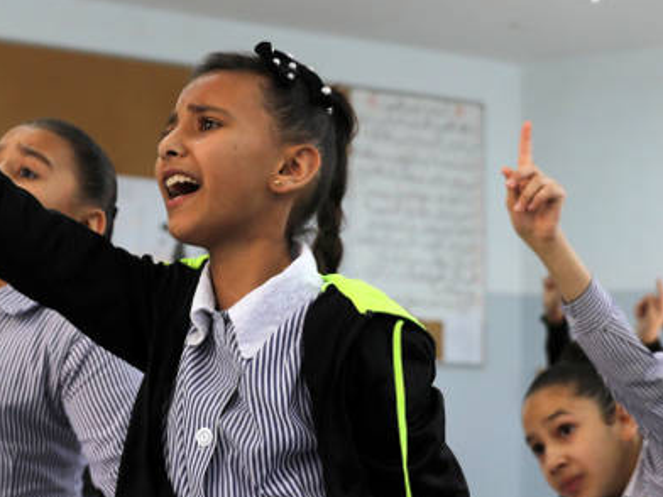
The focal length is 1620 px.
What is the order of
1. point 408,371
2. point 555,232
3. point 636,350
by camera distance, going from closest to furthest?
point 408,371, point 555,232, point 636,350

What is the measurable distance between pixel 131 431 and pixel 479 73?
6336mm

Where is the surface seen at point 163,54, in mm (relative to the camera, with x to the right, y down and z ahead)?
(-735, -846, 7146)

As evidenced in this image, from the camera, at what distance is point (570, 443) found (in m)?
2.92

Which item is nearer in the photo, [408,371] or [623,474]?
[408,371]

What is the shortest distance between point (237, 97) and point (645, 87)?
19.9ft

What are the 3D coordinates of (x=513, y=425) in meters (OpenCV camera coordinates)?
(0.89, 0.86, 7.86)

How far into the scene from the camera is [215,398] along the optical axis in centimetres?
166

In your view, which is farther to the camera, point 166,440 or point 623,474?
point 623,474

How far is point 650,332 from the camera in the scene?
4021 mm

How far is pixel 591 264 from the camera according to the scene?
7663 millimetres

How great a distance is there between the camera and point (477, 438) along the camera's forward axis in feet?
25.3

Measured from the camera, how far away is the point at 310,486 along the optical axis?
1625 millimetres

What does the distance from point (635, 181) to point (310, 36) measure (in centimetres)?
166

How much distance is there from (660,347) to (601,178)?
3.75 metres

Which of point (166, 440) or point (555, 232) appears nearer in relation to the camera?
point (166, 440)

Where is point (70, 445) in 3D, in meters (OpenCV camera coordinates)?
(-0.36, 0.27, 2.26)

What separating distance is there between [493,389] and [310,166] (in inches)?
240

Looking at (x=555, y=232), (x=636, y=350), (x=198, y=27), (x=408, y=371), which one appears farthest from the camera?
(x=198, y=27)

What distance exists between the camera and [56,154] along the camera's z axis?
2.36 metres

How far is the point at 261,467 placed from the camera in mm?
1622

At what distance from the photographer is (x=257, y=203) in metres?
1.75

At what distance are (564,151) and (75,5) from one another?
2.44m
